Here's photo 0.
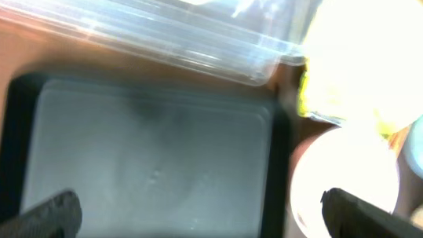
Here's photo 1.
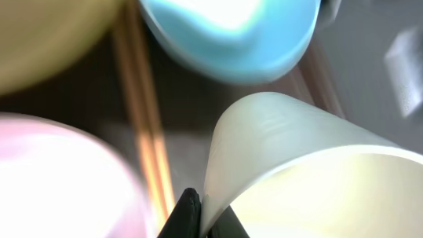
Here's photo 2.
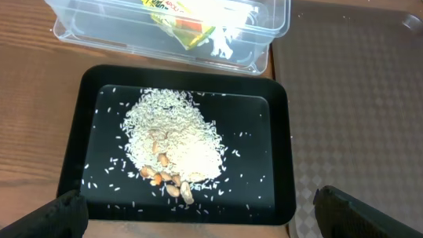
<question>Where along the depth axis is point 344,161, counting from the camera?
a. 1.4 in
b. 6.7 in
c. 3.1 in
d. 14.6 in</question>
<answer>d</answer>
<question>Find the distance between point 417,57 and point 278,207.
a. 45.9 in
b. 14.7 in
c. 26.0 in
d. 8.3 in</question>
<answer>b</answer>
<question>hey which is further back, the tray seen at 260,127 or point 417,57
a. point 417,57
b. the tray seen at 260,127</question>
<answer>a</answer>
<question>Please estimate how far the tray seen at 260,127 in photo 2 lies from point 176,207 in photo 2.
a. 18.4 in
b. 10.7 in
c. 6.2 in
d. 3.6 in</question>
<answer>c</answer>
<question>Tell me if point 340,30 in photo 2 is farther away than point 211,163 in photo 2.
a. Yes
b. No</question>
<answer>a</answer>
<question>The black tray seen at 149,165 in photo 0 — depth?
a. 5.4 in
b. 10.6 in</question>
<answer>b</answer>
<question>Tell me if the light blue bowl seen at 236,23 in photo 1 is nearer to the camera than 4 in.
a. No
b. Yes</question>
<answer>a</answer>
